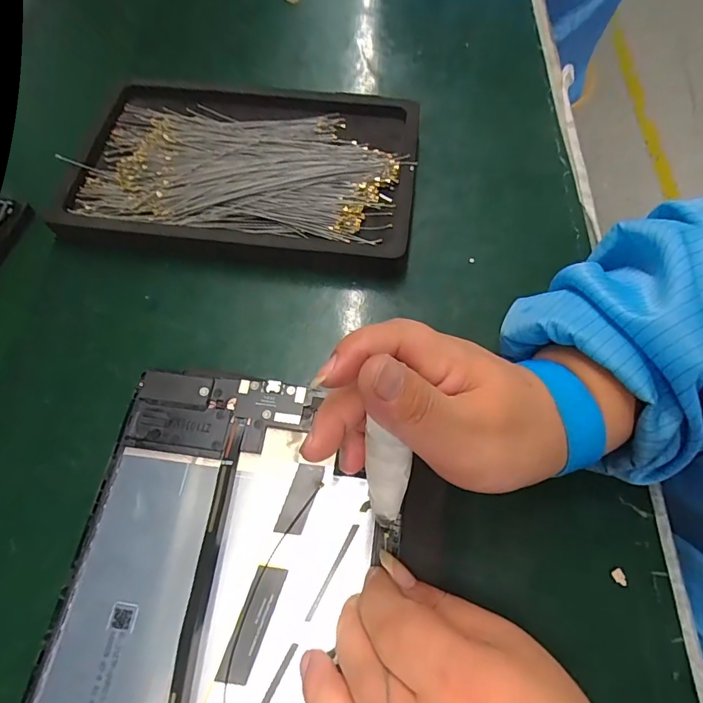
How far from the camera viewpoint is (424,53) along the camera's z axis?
427 mm

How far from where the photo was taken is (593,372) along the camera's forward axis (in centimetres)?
19.7

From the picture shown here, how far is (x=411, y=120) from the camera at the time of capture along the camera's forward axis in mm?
362

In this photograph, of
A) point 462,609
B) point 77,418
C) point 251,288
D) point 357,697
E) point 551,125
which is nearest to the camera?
point 357,697

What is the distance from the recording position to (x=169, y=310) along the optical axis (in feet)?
0.986

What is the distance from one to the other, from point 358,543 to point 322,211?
21.1cm

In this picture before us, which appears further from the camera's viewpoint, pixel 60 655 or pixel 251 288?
pixel 251 288

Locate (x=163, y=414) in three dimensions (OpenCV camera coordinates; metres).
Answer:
(-0.099, 0.033, 0.241)

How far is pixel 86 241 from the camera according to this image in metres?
0.313

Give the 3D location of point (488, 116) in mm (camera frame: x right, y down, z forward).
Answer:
(116, -200, 389)

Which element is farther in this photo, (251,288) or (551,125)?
(551,125)

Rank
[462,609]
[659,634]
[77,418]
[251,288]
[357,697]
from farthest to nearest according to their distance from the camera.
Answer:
1. [251,288]
2. [77,418]
3. [659,634]
4. [462,609]
5. [357,697]

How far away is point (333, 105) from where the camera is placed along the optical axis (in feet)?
1.189

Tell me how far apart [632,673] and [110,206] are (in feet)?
1.336

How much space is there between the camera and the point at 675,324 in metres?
0.182

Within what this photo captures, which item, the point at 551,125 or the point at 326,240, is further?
the point at 551,125

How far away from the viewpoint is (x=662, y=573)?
23.1 centimetres

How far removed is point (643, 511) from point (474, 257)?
0.183 meters

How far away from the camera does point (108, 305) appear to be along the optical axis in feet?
0.996

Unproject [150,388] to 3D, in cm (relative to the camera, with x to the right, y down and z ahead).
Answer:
(-10.8, 2.0, 24.8)

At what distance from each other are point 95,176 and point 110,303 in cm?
10.3

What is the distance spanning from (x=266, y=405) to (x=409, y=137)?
0.799 ft

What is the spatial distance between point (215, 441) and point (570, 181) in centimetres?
31.6
